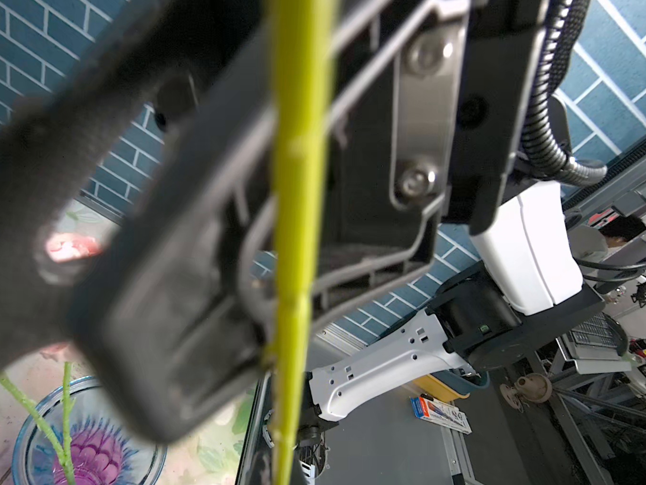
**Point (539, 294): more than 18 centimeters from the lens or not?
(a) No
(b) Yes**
b

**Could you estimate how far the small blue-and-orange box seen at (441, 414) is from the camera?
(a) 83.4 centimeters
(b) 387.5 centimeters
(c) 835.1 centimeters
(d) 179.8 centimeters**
a

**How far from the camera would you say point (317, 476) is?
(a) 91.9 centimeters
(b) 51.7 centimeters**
b

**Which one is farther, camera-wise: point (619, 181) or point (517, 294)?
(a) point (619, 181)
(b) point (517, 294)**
a

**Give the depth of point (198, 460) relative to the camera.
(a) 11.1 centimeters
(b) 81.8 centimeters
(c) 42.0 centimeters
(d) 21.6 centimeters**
c

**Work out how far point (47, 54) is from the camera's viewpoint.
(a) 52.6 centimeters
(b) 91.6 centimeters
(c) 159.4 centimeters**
a

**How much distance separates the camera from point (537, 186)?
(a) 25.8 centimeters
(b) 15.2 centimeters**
a

